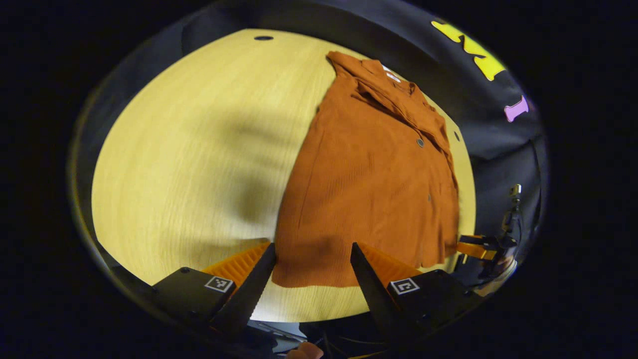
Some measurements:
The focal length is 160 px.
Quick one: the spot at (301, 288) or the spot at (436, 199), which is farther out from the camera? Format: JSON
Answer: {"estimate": "spot at (436, 199)"}
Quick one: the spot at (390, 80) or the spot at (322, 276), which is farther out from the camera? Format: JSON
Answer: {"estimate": "spot at (390, 80)"}
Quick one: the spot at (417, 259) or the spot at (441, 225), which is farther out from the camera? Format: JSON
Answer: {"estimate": "spot at (441, 225)"}
